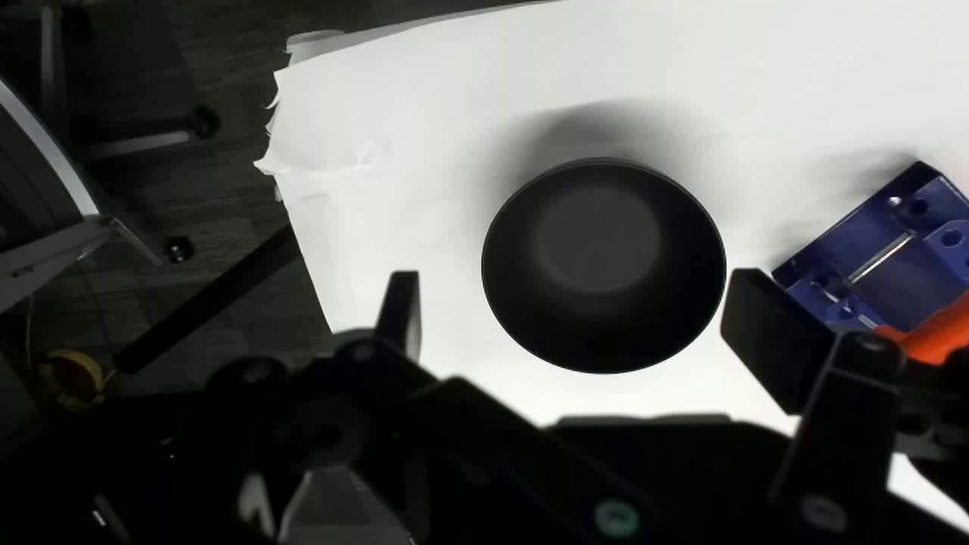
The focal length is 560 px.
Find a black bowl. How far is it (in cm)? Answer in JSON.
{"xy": [603, 262], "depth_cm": 48.6}
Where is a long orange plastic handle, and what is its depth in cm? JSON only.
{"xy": [940, 335], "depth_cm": 31.9}
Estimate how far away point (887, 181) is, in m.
0.427
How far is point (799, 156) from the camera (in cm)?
42.8
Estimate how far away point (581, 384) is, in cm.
56.0
